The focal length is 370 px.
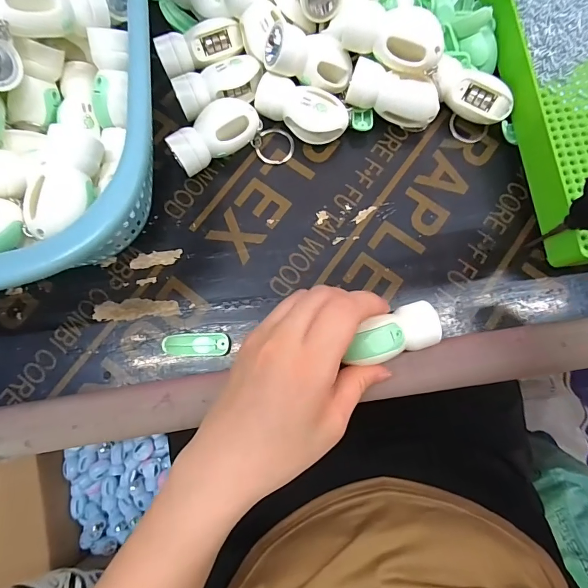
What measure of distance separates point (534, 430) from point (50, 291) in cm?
82.6

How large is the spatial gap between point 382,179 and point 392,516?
256 mm

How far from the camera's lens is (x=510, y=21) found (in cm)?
26.2

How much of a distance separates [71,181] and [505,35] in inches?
12.31

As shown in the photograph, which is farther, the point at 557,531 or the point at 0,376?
the point at 557,531

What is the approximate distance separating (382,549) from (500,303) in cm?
19.4

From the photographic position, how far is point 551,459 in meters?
0.668

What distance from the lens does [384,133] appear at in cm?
28.7

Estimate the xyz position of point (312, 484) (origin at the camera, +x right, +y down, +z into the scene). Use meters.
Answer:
(0.018, 0.185, 0.361)

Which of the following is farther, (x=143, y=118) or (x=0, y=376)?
(x=0, y=376)

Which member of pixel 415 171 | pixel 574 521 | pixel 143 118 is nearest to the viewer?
pixel 143 118

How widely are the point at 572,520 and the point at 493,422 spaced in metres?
0.414

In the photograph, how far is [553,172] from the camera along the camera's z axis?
0.239 m

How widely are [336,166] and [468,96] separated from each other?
0.342 feet

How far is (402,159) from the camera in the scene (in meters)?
0.281

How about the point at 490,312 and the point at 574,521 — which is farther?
the point at 574,521

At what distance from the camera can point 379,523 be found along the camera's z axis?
28.0 centimetres

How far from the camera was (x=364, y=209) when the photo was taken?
27.5 cm

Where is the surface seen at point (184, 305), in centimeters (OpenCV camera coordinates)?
(-7.8, 0.8, 26.2)

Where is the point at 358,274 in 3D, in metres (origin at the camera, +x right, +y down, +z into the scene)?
(0.046, -0.014, 0.265)

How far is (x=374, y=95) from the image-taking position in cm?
26.2

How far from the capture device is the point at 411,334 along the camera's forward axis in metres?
0.233

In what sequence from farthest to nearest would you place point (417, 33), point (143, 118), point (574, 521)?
point (574, 521), point (417, 33), point (143, 118)
